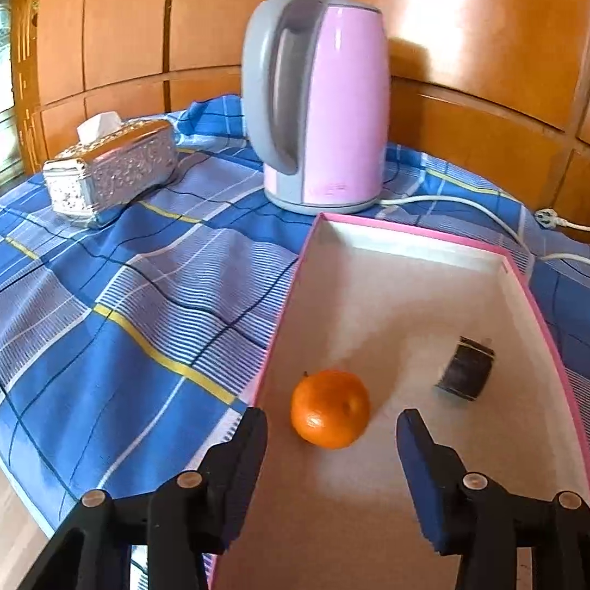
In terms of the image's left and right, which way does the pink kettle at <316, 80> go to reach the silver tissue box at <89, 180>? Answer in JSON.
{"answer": "left"}
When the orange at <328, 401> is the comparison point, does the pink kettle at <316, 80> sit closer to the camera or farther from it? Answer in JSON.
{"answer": "farther"}
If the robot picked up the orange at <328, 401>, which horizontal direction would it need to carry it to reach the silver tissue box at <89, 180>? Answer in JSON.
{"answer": "left"}
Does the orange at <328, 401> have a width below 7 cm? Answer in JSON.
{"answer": true}
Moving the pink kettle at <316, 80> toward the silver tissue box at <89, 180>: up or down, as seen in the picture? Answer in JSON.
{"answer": "down"}
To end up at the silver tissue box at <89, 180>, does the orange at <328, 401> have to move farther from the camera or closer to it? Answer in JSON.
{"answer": "farther"}
